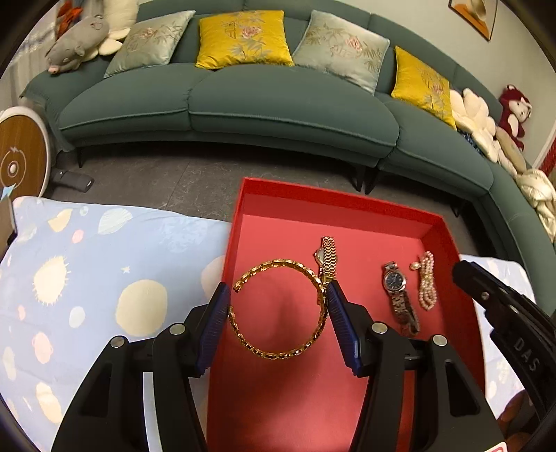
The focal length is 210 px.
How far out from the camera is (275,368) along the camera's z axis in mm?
140

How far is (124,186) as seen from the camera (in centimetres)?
71.4

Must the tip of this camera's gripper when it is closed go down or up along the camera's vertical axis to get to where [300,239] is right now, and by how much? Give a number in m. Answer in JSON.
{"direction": "up", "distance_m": 0.029}

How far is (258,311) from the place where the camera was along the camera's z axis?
0.17 meters

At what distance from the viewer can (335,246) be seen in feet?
0.71

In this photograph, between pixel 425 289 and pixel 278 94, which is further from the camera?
pixel 278 94

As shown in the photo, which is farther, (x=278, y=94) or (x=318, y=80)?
(x=318, y=80)

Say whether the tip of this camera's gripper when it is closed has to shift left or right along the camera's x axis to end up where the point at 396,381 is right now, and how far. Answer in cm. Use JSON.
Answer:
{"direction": "right", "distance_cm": 3.7}

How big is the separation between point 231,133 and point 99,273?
59.3 centimetres

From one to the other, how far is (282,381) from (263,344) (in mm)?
34

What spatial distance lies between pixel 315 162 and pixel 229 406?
0.99 m

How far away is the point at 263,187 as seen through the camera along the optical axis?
19.0 cm

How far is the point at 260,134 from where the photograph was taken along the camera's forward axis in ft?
2.00

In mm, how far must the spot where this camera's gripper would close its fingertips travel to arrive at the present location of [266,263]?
19

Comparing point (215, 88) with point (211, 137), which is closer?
point (215, 88)

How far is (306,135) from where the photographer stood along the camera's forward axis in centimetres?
60.8

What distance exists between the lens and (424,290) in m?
0.19

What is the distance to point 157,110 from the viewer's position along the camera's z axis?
1.719 feet

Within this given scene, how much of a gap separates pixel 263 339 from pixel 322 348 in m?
0.05

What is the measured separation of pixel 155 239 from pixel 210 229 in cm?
5.8

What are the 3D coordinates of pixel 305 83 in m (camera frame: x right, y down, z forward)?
(0.090, -0.514, 0.606)

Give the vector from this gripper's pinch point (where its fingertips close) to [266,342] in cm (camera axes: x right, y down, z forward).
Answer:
(-1.0, 4.9, 2.1)

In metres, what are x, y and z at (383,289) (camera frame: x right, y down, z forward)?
(0.105, 0.057, 0.195)

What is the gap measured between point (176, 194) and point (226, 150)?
33.8 centimetres

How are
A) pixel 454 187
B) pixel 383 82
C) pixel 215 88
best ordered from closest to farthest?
pixel 215 88 < pixel 454 187 < pixel 383 82

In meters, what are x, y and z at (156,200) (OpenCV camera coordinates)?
(-0.451, -0.121, 0.696)

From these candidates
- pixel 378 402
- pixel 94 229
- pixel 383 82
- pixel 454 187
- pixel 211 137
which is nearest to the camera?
pixel 378 402
